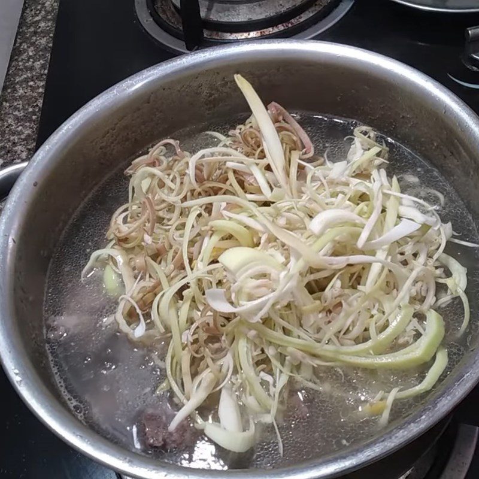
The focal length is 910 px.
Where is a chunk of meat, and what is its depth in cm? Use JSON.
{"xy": [163, 433], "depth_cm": 44.5}
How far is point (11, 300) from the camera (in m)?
0.462
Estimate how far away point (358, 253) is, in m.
0.465
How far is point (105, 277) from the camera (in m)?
0.504
